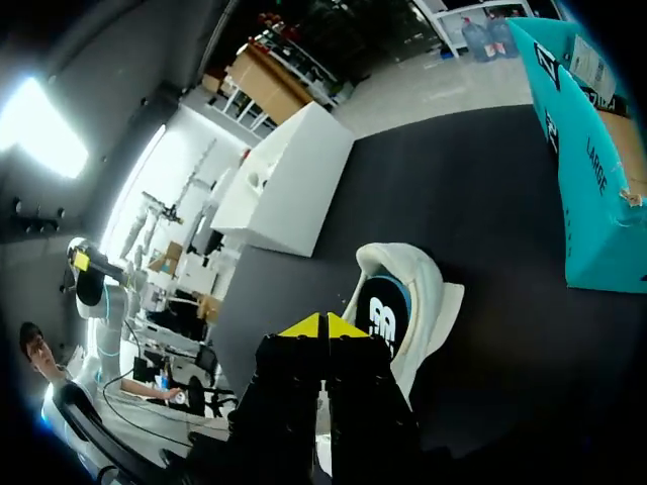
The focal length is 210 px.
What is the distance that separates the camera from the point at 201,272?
325.4 centimetres

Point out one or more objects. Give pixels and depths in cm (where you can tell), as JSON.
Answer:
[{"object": "teal box", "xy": [591, 191]}, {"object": "insole", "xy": [388, 316], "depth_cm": 16.4}]

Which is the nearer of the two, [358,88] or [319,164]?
[319,164]

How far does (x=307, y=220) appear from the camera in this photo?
0.398 meters

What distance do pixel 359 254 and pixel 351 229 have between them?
0.630 ft

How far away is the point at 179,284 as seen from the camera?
9.817 feet

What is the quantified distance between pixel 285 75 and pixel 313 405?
3495 mm

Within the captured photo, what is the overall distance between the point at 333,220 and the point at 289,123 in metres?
0.278

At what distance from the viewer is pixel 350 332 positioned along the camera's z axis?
9.1cm

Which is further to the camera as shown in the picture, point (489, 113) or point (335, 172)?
point (335, 172)

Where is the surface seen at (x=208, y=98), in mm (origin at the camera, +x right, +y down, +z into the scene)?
(-2727, -3275, 3678)

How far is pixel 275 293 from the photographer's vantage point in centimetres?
44.5

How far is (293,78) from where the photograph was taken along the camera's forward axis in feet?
8.431

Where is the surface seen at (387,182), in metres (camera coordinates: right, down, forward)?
(0.106, -0.095, 0.344)

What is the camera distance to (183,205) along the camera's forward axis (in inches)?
138.07

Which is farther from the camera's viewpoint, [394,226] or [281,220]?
[281,220]

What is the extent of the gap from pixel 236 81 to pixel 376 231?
380.7cm

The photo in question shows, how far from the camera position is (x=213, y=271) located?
340.4 centimetres
